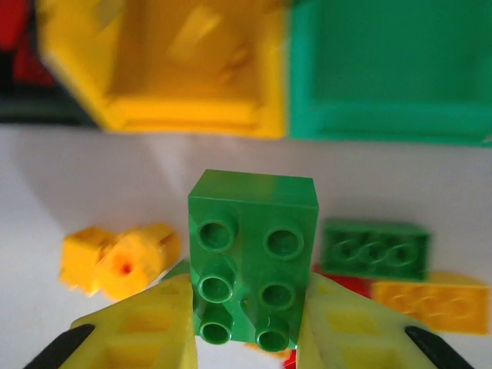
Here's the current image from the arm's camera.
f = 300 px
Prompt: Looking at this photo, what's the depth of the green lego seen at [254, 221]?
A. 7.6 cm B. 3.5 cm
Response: A

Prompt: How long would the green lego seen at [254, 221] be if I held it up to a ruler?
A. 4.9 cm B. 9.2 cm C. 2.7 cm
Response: A

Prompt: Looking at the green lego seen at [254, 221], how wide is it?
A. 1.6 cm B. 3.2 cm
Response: B

